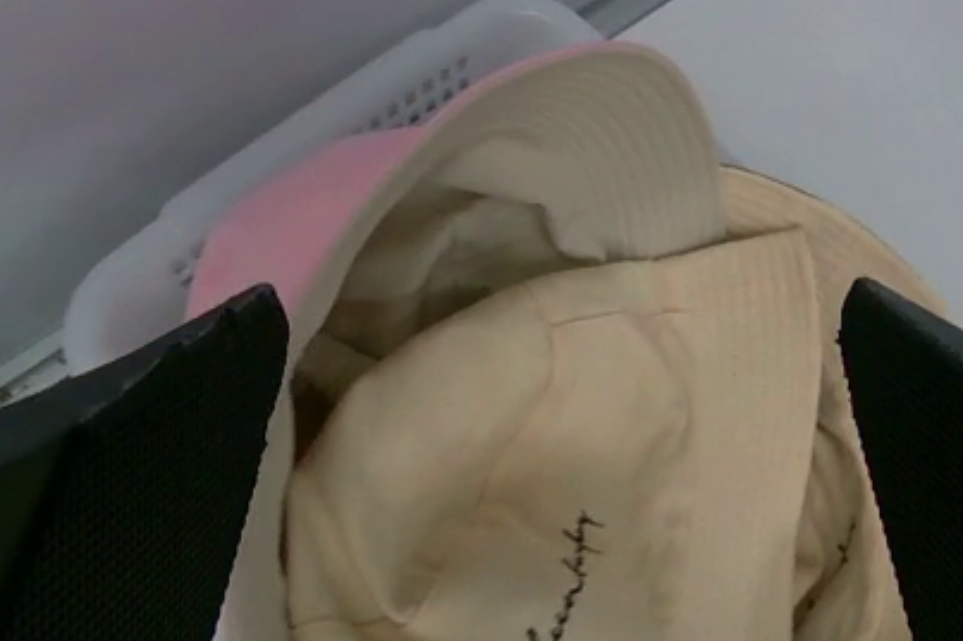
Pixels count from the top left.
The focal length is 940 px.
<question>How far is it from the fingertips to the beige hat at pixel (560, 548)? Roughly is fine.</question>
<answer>9 inches</answer>
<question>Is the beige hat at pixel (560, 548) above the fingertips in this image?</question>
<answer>no</answer>
